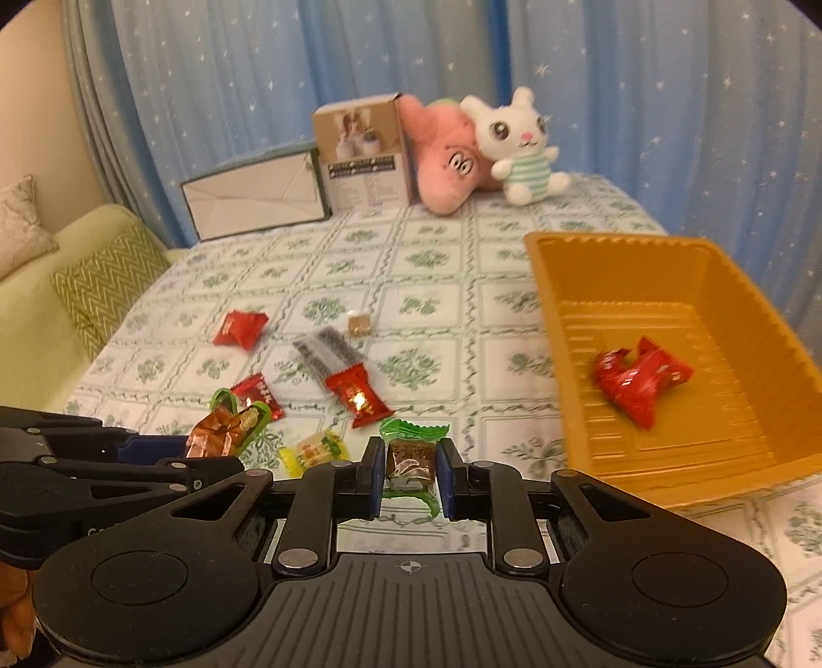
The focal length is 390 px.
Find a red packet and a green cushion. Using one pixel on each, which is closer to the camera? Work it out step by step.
Red packet: pixel (349, 384), depth ~ 28.0 cm
Green cushion: pixel (98, 288), depth ~ 91.4 cm
Depths: 28.0 < 91.4
Closer: red packet
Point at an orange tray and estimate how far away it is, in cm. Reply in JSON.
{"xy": [600, 304], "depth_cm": 33.9}
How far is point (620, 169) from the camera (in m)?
0.66
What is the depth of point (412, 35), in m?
0.60
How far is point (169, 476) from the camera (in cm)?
13.0
